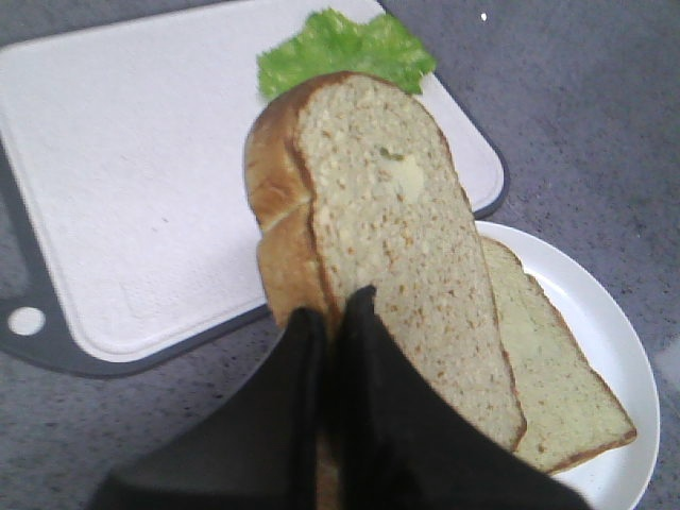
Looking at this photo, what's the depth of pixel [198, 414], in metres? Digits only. 0.271
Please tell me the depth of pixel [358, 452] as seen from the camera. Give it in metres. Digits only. 0.088
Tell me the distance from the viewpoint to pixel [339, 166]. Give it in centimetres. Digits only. 13.2
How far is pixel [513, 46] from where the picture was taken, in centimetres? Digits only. 47.4
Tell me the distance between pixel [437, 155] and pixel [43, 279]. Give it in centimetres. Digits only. 23.0
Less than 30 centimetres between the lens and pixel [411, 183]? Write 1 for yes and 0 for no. 1
